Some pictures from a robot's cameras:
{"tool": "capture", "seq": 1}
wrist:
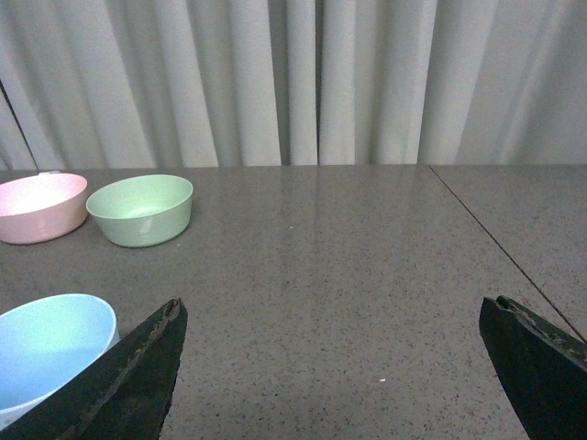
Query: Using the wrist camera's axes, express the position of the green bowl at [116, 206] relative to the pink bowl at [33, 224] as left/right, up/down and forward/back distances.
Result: Right: 6.5cm; up: 2.2cm; forward: 5.6cm.
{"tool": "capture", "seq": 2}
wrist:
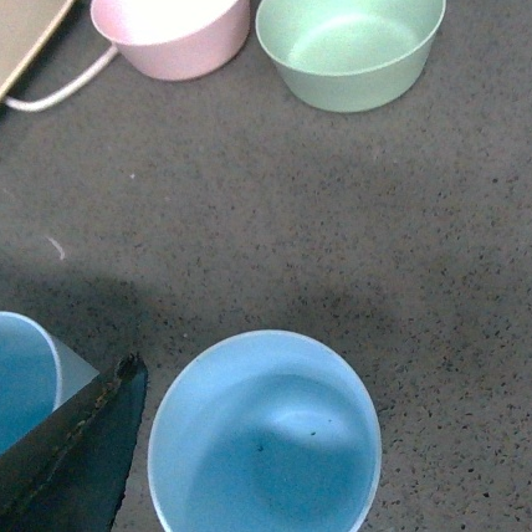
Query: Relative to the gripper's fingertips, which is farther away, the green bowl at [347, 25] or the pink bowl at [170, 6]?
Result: The pink bowl.
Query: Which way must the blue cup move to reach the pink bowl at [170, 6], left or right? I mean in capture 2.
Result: Left.
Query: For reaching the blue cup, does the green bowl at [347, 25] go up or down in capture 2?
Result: Down.
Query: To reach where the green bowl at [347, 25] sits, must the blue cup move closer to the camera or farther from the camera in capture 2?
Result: Farther.
